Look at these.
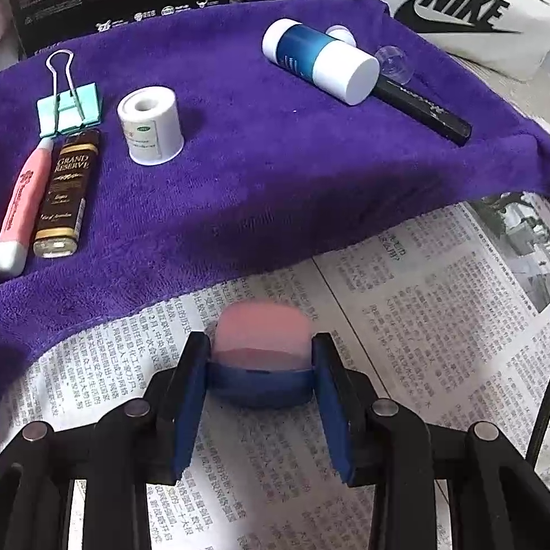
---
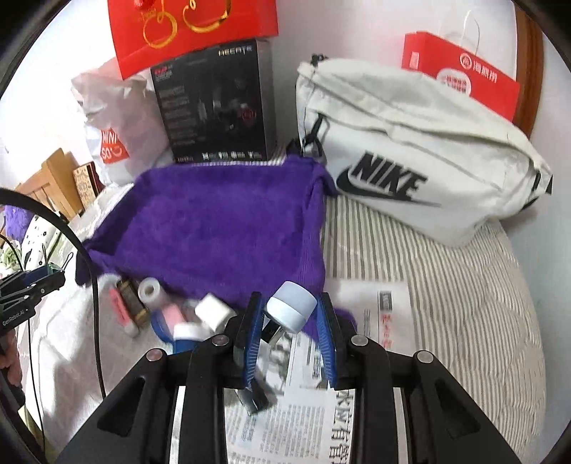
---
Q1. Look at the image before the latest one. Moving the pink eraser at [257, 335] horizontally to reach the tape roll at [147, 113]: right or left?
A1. left

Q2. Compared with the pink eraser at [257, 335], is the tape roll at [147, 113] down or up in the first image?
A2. up

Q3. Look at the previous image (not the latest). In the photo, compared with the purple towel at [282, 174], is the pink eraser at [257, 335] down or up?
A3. down

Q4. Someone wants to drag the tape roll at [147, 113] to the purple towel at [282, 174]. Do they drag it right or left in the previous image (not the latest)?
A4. right

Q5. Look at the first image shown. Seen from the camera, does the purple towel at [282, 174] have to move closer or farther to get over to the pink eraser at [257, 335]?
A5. closer

